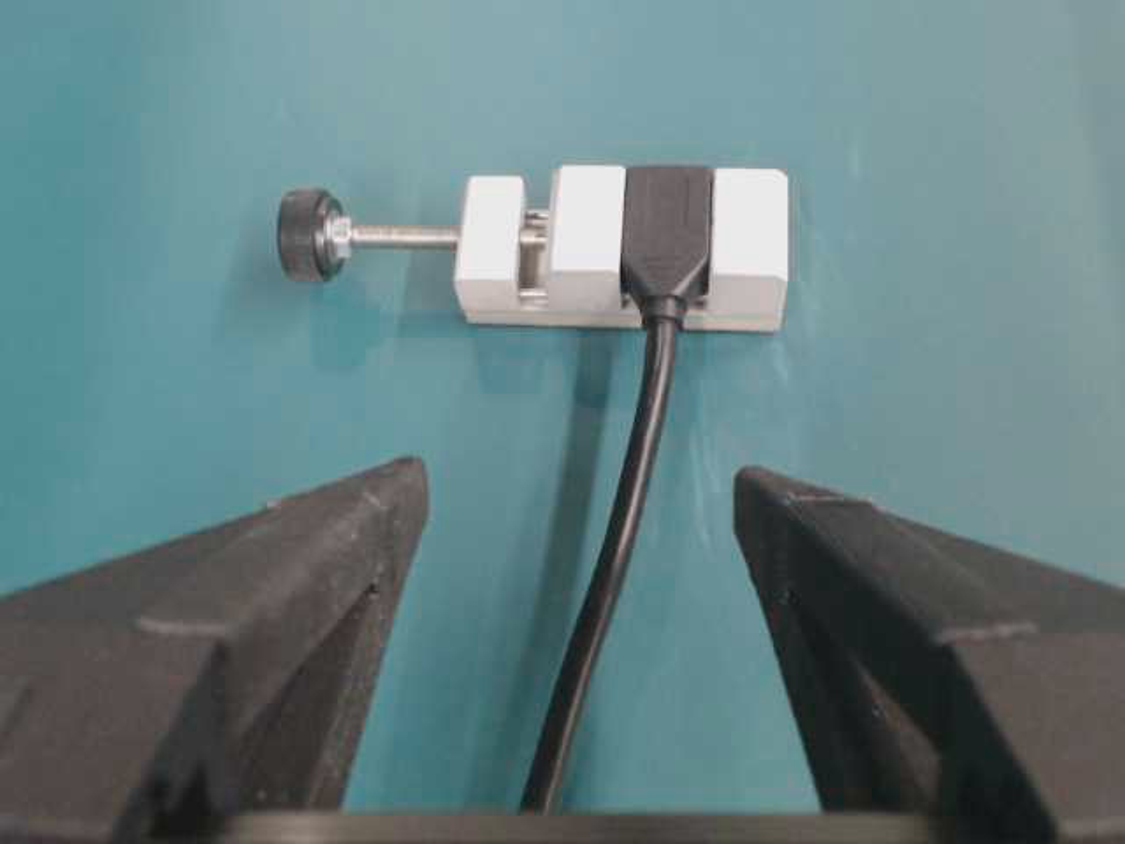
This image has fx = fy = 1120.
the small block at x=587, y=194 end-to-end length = 3 centimeters.
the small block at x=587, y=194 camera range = 22 centimeters.
